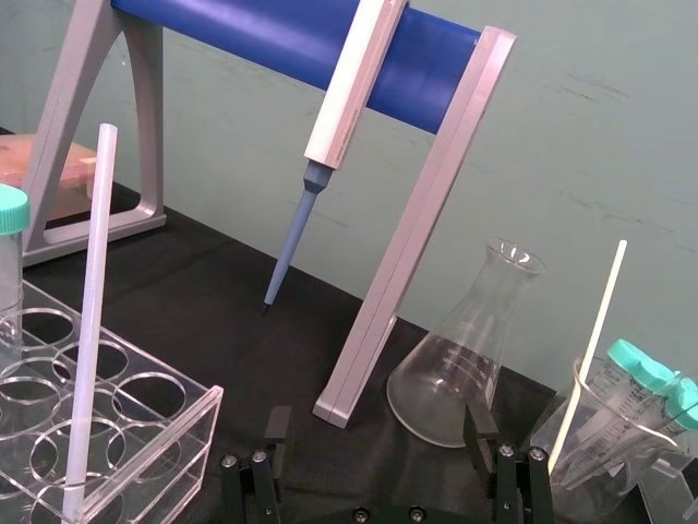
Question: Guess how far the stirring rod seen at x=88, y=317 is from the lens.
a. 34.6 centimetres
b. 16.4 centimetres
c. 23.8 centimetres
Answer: b.

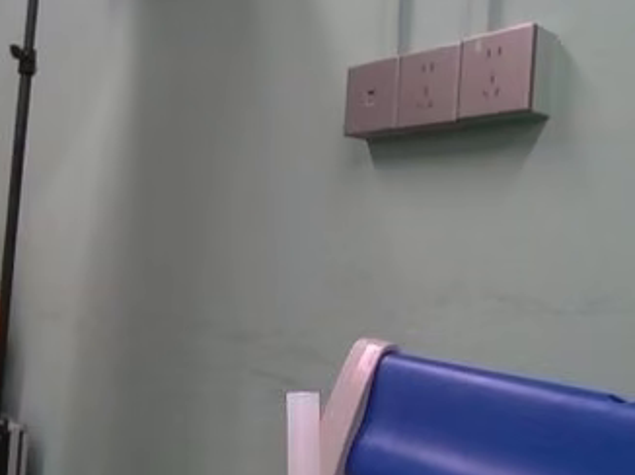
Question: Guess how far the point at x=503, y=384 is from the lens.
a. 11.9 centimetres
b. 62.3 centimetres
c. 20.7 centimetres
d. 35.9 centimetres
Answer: d.

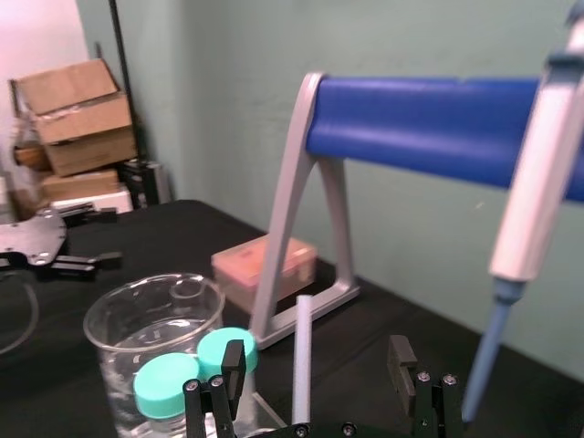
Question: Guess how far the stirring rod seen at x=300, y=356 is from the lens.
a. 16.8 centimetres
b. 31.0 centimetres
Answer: a.

